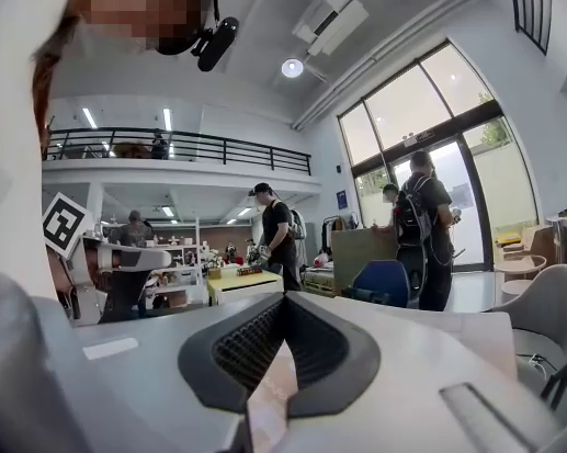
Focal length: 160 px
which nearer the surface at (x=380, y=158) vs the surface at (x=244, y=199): The surface at (x=380, y=158)
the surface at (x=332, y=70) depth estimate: 10.8 ft
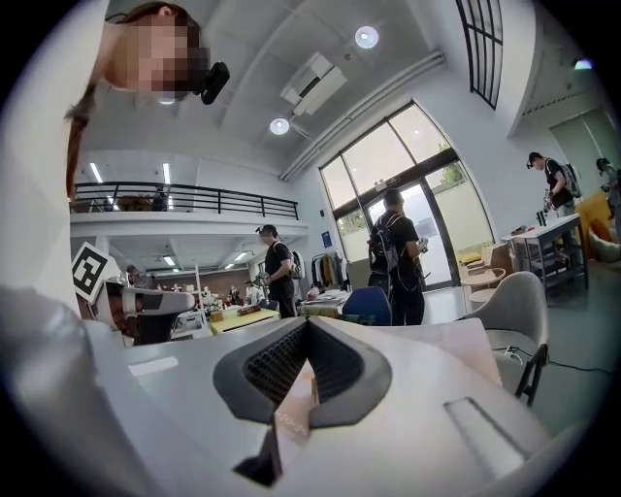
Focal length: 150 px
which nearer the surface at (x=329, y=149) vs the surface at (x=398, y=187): The surface at (x=398, y=187)
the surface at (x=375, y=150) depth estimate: 11.1 ft
